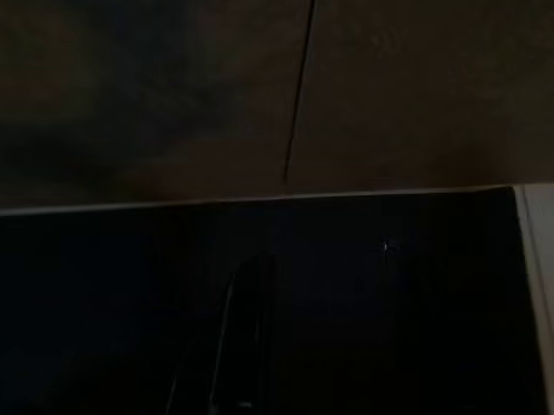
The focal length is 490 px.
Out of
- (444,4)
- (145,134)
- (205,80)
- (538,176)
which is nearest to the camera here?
(444,4)

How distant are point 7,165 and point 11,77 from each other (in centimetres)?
19.9

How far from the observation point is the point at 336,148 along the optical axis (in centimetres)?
51.0

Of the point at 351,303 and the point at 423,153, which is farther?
the point at 351,303

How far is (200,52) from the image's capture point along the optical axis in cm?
32.4

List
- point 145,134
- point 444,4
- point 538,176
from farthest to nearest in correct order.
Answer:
point 538,176, point 145,134, point 444,4

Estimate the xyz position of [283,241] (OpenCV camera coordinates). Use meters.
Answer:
(0.009, 0.048, 0.707)

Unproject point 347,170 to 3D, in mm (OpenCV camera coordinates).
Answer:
(85, -46, 590)

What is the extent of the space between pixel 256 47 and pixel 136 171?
0.915ft

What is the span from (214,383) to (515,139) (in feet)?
1.73

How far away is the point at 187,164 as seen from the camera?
1.768 ft

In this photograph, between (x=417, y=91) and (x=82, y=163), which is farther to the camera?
(x=82, y=163)

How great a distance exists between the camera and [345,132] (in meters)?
0.47

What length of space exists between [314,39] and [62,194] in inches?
17.31

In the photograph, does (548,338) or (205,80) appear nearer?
(205,80)

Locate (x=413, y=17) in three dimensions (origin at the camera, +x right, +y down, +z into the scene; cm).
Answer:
(8.5, -11.9, 29.7)

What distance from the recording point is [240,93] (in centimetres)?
38.0

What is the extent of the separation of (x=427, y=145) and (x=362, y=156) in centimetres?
7.1

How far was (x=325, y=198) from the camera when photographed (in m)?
0.71

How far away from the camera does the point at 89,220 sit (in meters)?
0.70

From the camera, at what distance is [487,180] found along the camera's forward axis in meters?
0.67

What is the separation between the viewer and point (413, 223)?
2.374 feet

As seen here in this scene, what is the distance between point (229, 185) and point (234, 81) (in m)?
0.27
